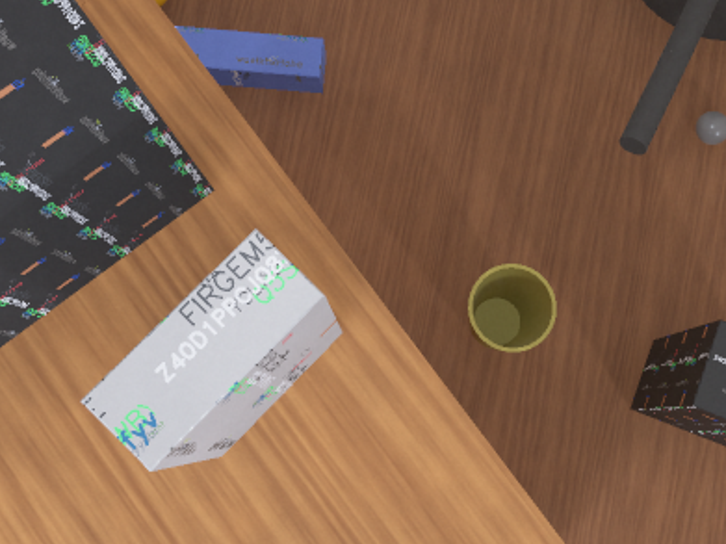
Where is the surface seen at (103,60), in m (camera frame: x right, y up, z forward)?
(-0.096, 0.078, 0.384)

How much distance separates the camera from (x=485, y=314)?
0.870m

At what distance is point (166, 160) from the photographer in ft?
1.695

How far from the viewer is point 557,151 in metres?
0.893

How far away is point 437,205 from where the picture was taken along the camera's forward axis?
88.8 cm

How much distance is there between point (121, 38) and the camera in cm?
62.7

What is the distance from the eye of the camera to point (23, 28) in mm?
332

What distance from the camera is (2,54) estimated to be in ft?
1.107

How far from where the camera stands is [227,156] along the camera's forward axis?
615 millimetres

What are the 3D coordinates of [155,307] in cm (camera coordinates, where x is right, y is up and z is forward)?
(-12.0, -2.0, 60.3)
